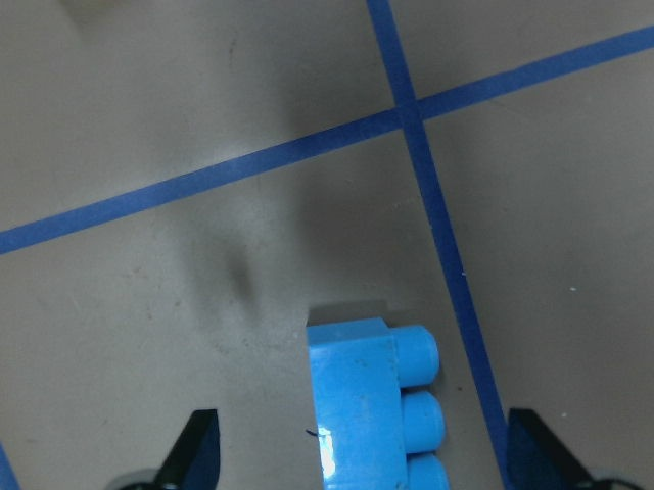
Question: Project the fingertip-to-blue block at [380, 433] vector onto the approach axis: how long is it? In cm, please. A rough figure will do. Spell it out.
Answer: four centimetres

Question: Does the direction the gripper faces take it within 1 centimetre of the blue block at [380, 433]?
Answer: no

